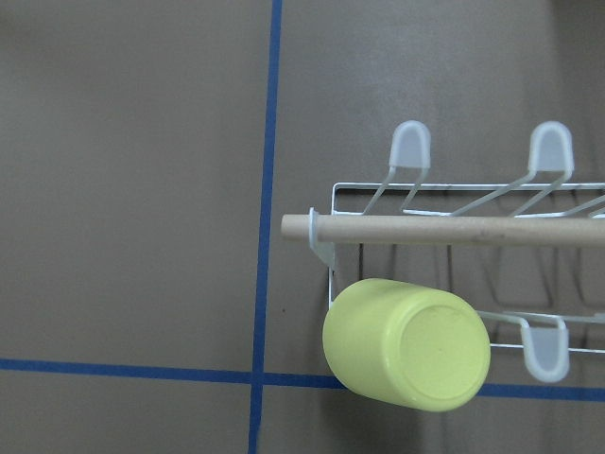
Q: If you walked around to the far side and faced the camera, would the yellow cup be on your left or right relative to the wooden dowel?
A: Right
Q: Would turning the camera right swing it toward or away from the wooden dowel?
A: Toward
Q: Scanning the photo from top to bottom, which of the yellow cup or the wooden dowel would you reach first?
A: The wooden dowel
